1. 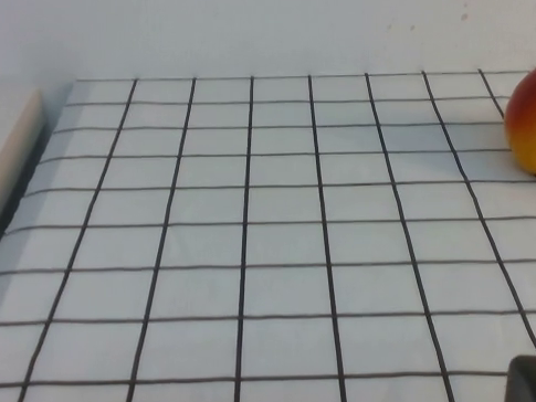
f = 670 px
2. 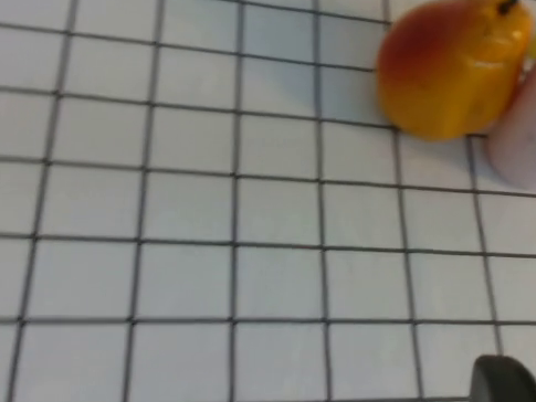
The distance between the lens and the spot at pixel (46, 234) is 36cm.
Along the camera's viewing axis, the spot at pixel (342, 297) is 37cm out.
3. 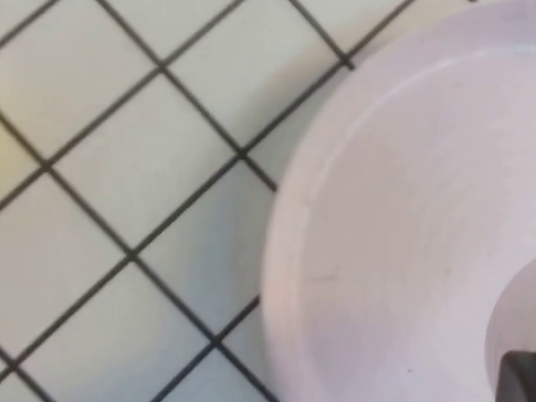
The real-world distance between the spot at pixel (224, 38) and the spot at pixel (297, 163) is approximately 6cm.
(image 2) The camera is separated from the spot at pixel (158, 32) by 44cm.
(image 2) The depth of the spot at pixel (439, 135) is 41cm.
